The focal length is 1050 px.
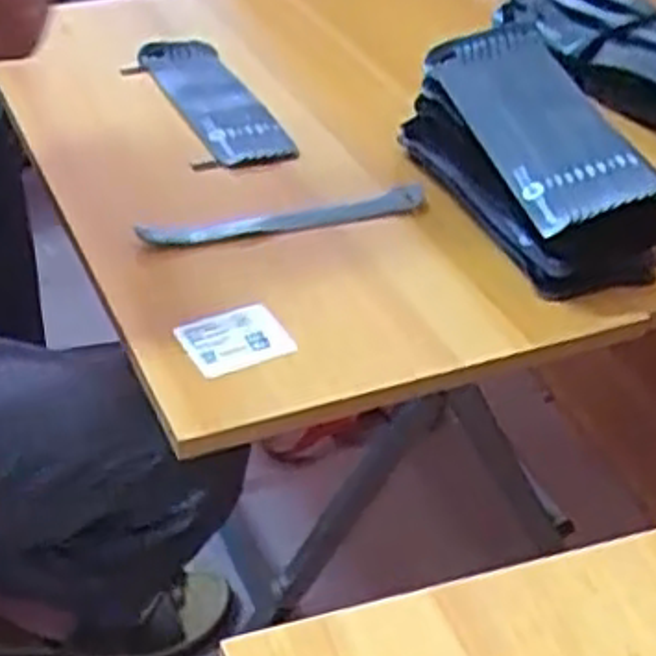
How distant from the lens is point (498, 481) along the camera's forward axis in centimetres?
95.7

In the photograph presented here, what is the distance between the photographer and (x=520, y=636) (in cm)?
45.3

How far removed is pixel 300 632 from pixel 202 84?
0.529 m

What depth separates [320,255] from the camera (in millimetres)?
716

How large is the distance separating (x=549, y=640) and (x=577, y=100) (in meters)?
0.373

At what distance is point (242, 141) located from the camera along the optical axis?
2.629ft

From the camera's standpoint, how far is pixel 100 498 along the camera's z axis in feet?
2.048

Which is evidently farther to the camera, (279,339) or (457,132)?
(457,132)

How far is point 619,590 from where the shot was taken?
1.567ft

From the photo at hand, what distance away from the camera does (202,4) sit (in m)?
1.011

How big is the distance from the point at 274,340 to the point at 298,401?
5.8 cm

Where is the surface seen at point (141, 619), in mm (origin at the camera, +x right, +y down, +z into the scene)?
(-183, 286, 1000)

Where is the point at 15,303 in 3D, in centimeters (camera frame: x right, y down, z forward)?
(-32.8, -2.5, 108.1)

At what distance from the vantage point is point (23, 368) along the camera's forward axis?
2.170ft

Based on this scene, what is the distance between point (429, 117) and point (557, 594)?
40.4cm

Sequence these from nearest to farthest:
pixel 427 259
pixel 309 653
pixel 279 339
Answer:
pixel 309 653
pixel 279 339
pixel 427 259

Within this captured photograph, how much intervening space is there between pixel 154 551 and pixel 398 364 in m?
0.213

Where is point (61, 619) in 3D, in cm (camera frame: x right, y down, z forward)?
(-25.5, 27.9, 97.2)

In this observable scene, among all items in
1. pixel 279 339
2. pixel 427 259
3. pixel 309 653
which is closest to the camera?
pixel 309 653

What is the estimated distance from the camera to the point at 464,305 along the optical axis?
65.9 centimetres

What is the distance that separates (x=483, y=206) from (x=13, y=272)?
552 millimetres

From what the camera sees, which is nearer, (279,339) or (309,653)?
(309,653)
